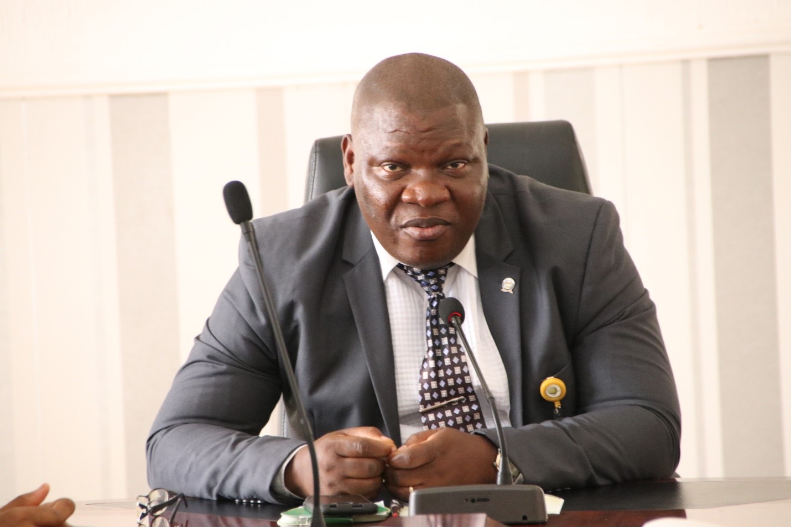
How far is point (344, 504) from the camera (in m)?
2.964
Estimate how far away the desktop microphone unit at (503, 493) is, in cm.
294.0
